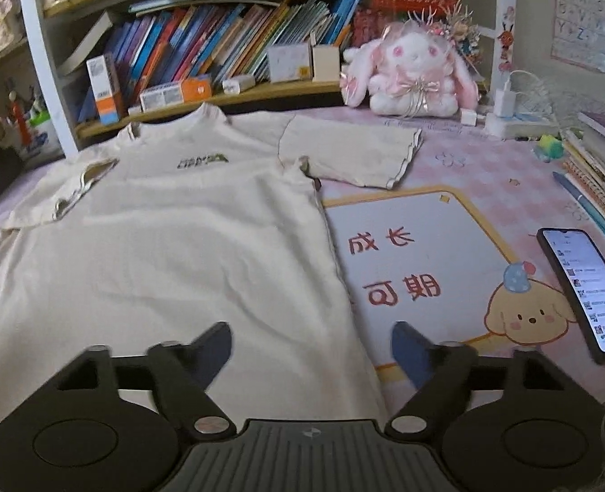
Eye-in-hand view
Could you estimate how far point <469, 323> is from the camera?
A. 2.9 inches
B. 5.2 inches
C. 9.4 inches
C.
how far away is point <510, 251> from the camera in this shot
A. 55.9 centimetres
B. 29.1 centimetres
B.
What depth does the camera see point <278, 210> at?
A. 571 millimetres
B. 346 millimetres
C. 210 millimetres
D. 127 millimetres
B.
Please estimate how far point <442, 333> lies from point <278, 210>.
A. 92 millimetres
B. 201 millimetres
B.
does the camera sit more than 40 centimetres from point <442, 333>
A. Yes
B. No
B.
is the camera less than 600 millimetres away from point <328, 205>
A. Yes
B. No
A.
